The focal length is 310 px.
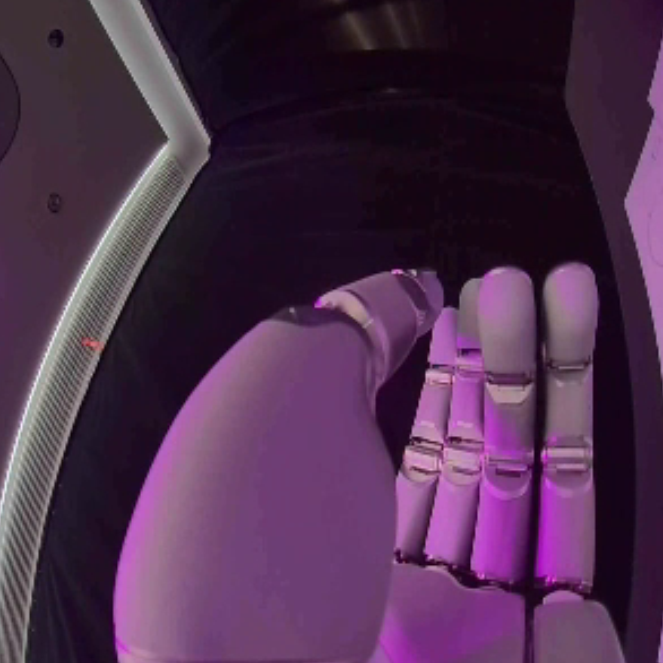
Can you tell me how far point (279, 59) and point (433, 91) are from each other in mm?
661

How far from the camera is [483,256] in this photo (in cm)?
70.5

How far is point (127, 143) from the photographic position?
4.474ft

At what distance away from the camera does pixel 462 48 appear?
88.8 centimetres

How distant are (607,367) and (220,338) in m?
1.009

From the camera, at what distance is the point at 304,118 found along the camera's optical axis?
1.288 metres

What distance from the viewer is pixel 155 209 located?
1436mm

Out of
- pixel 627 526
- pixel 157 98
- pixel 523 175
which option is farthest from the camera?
pixel 157 98

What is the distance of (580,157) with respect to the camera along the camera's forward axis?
71.8 centimetres

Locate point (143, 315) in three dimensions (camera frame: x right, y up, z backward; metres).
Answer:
(-0.765, 0.070, -1.145)

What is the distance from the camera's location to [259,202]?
3.723ft

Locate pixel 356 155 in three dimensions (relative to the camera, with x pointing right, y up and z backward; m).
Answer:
(0.079, 0.500, -1.037)

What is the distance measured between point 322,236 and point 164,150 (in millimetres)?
1248

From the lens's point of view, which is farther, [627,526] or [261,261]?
[261,261]

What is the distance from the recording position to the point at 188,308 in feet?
3.410

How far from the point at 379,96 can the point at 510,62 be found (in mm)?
524

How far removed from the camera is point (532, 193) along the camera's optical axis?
0.727m

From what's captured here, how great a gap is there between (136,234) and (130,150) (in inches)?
15.76

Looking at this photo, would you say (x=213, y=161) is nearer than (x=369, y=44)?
No

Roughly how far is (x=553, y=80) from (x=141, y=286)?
5.779ft

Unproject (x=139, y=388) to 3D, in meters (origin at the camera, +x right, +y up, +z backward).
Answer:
(-0.683, -0.139, -0.976)

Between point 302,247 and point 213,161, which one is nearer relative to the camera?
point 302,247

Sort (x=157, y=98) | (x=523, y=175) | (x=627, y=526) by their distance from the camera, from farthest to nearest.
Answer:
(x=157, y=98), (x=523, y=175), (x=627, y=526)
